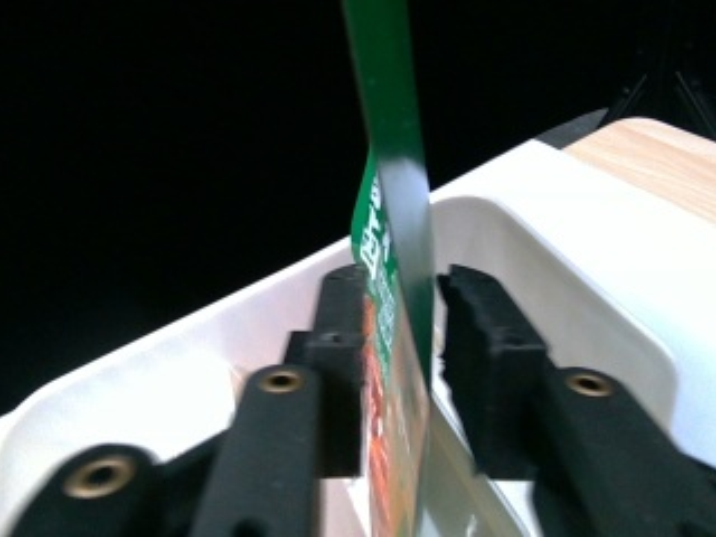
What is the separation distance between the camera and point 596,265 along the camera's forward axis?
0.300 meters

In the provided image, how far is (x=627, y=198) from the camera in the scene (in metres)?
0.335

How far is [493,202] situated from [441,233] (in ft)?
0.103

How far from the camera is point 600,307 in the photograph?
0.178 m

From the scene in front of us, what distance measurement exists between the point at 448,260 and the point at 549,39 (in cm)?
99.6

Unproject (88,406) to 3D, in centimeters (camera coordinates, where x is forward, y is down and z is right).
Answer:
(22.1, 6.3, -12.3)

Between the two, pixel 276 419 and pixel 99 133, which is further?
pixel 99 133

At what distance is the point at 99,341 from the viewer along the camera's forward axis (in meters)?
0.999

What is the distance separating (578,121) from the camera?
1212 mm

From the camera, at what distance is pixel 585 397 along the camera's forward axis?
6.6cm

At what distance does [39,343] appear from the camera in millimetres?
954

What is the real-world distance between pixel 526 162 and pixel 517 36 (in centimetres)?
76.3

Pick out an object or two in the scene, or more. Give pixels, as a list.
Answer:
- packet (401, 224)

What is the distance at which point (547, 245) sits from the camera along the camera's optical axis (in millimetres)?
198

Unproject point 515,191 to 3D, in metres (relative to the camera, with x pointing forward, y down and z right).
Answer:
(0.372, -0.059, 0.121)

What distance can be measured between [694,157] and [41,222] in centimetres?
91.3

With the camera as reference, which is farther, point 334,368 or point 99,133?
point 99,133

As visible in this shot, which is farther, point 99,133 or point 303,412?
point 99,133
